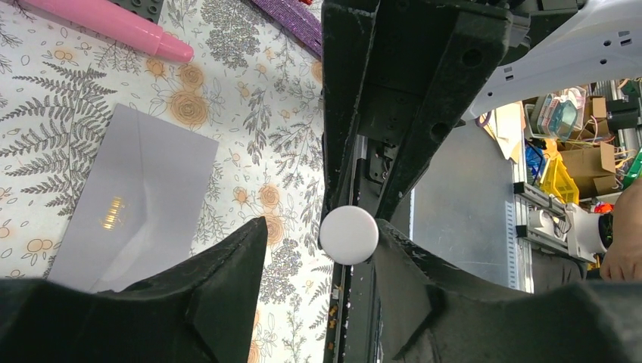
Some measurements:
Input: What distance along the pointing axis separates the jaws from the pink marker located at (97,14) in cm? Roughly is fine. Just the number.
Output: 24
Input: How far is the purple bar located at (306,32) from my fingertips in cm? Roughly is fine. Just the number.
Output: 40
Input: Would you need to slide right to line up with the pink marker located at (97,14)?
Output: nope
